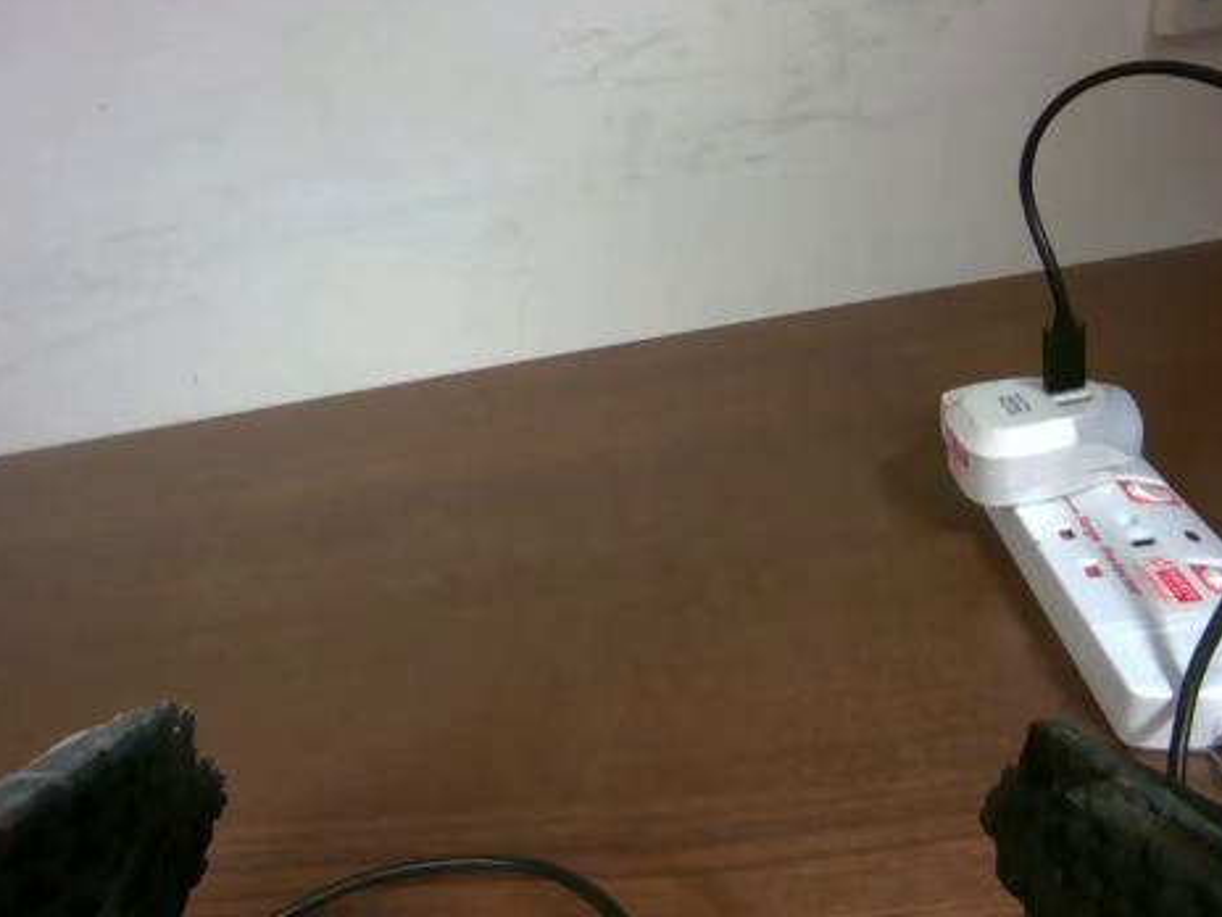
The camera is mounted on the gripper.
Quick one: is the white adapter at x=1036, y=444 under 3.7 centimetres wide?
no
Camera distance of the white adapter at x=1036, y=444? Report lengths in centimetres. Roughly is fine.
33 centimetres from the camera.
